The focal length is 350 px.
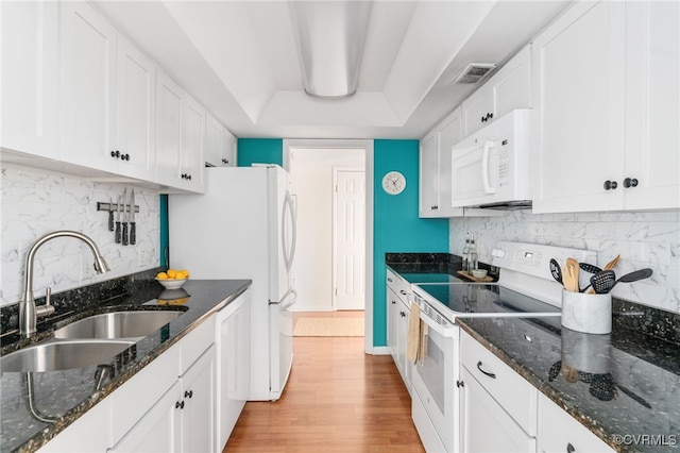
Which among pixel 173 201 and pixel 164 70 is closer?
pixel 164 70

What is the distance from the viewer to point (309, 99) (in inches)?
122

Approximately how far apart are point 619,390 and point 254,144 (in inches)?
136

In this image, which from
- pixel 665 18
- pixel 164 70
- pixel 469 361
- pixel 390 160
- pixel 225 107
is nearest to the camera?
pixel 665 18

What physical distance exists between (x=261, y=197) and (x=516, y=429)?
2.11 meters

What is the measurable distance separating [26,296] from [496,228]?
2.76 meters

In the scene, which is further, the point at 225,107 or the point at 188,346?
the point at 225,107

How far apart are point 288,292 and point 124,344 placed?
1.72m

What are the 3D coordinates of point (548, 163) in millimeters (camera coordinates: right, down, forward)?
(885, -268, 1492)

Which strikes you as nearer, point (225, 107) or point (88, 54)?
point (88, 54)

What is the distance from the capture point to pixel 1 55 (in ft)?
3.19

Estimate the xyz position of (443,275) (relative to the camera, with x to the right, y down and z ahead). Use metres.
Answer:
(0.84, 0.40, 2.87)

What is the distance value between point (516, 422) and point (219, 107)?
2.60 meters

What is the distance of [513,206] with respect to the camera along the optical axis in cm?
203

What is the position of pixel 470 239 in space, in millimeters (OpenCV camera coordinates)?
(1165, 119, 3152)

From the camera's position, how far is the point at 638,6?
1.06 m

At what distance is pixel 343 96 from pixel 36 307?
239 centimetres

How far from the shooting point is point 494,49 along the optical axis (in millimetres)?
1739

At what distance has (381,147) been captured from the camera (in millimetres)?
3750

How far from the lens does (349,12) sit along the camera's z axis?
1.71 metres

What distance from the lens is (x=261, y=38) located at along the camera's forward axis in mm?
2256

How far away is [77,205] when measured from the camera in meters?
1.77

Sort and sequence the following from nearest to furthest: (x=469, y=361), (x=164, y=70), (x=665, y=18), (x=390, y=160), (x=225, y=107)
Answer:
(x=665, y=18)
(x=469, y=361)
(x=164, y=70)
(x=225, y=107)
(x=390, y=160)
